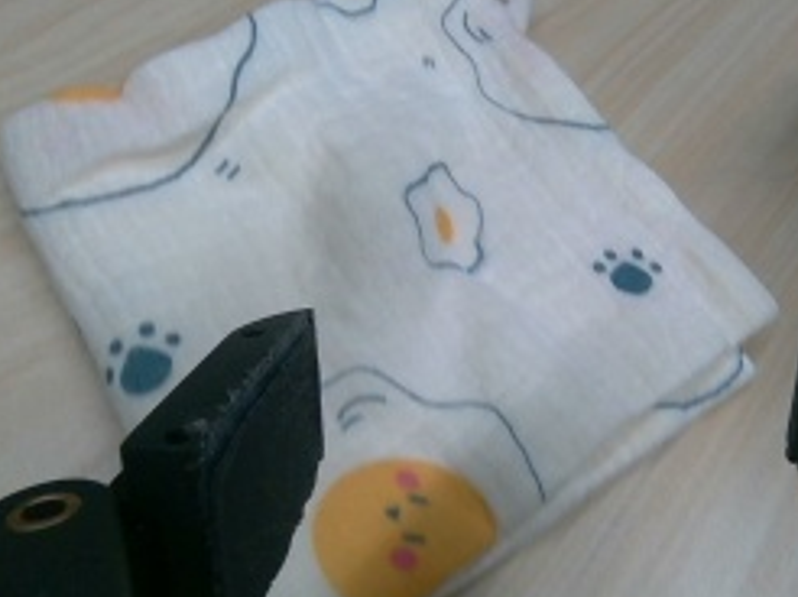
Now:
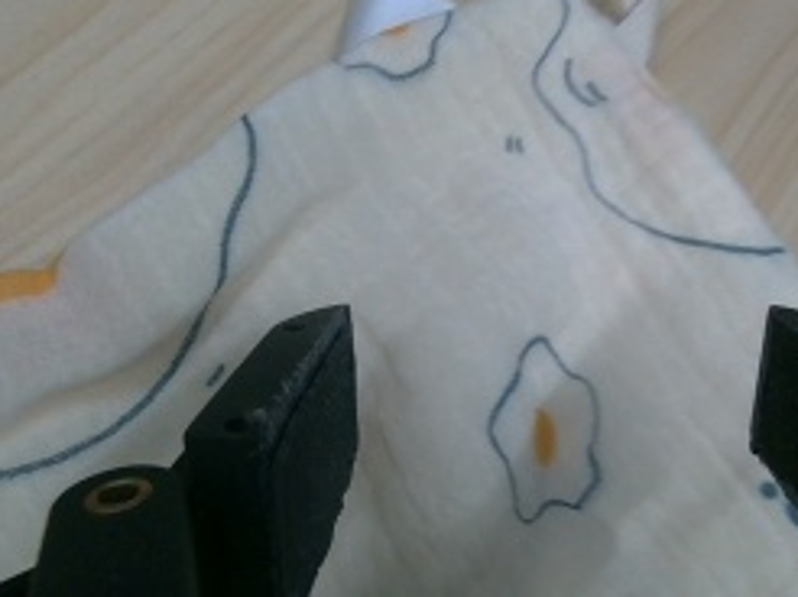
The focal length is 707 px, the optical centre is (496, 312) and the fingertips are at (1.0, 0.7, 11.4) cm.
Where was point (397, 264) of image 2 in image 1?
[347, 111]
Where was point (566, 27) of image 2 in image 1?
out of view
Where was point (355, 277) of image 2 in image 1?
[318, 114]
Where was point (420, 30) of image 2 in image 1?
out of view
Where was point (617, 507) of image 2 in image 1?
[495, 274]
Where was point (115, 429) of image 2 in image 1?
[154, 186]
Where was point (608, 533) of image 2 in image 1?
[489, 289]
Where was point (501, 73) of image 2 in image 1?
[420, 17]
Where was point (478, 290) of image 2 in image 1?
[401, 131]
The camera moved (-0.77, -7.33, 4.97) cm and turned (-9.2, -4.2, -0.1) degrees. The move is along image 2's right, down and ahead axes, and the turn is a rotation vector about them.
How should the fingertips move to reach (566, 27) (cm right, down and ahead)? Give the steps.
Same point in image 1: out of view, so can't triangulate
Estimated depth ≈ 17.1 cm
Right of the camera = (x - centre x) · depth / focal length = (566 - 496) · 17.1 / 707 = 1.7 cm
Down from the camera = (y - centre y) · depth / focal length = (27 - 312) · 17.1 / 707 = -6.9 cm
Offset = (right, down, depth) - fingertips = (1.7, -6.9, 17.1) - (1.0, 0.7, 11.4) = (0.7, -7.6, 5.7) cm
Would closing now pinch that exact spot? no
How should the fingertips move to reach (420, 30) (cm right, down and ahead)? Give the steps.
Same point in image 1: out of view, so can't triangulate
Estimated depth ≈ 16.4 cm
Right of the camera = (x - centre x) · depth / focal length = (420 - 496) · 16.4 / 707 = -1.8 cm
Down from the camera = (y - centre y) · depth / focal length = (30 - 312) · 16.4 / 707 = -6.5 cm
Offset = (right, down, depth) - fingertips = (-1.8, -6.5, 16.4) - (1.0, 0.7, 11.4) = (-2.8, -7.2, 5.0) cm
Would closing now pinch that exact spot? no
